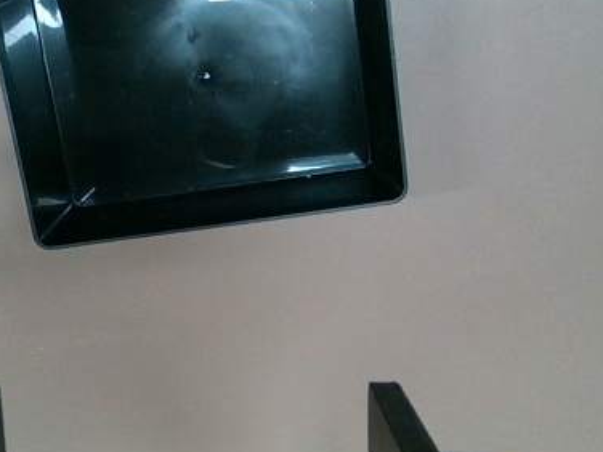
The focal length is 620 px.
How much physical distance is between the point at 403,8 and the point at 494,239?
0.819ft

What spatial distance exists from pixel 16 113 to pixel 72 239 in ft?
0.396

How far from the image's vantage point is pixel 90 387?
676 millimetres

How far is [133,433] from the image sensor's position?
696 millimetres

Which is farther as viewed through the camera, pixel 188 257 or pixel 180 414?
pixel 180 414

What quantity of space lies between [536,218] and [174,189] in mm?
365

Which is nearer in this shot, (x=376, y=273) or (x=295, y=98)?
(x=295, y=98)

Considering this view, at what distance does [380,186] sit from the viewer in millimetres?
560

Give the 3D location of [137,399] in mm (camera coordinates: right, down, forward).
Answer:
(-181, 191, 684)

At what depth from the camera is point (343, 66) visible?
59.1 centimetres

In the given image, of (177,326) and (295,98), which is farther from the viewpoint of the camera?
(177,326)

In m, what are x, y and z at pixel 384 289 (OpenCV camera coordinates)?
(0.084, 0.064, 0.665)

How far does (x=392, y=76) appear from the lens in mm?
524

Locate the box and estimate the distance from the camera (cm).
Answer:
(384, 56), 53.5 cm

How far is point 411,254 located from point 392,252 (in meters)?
0.020

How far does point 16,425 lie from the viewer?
0.683m

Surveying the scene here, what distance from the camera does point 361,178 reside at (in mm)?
590

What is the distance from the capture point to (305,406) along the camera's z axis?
0.700m
